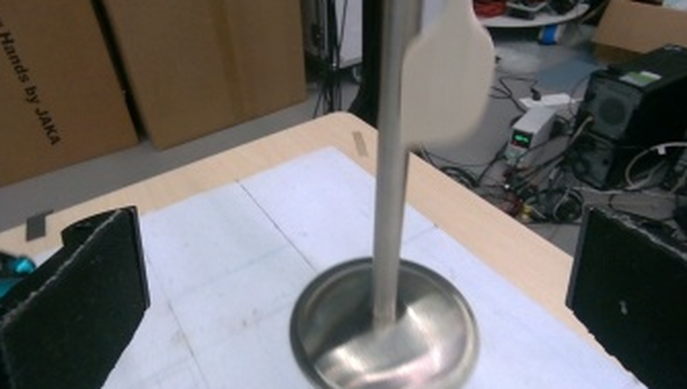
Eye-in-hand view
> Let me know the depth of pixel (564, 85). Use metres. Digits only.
2.25
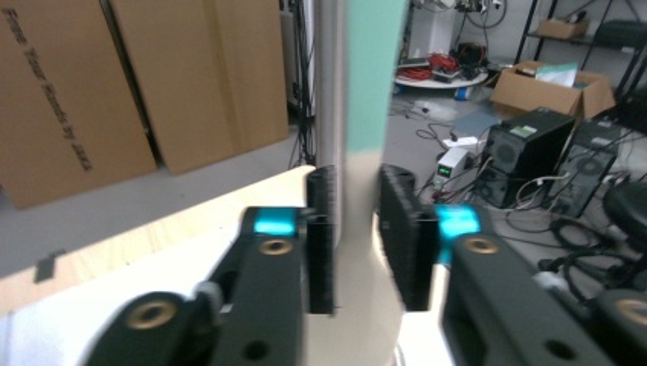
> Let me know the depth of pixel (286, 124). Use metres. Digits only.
2.06
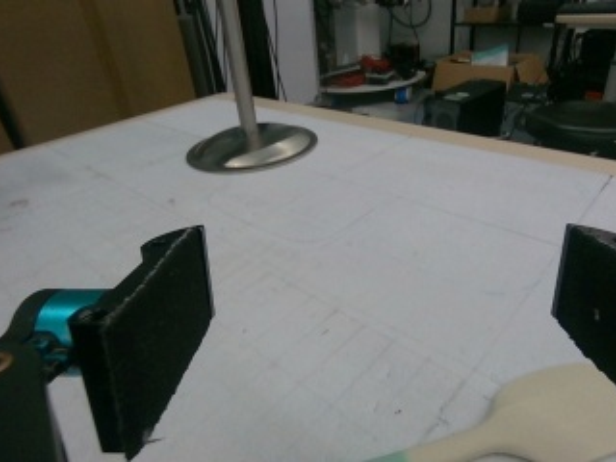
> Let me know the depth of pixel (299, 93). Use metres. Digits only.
2.77
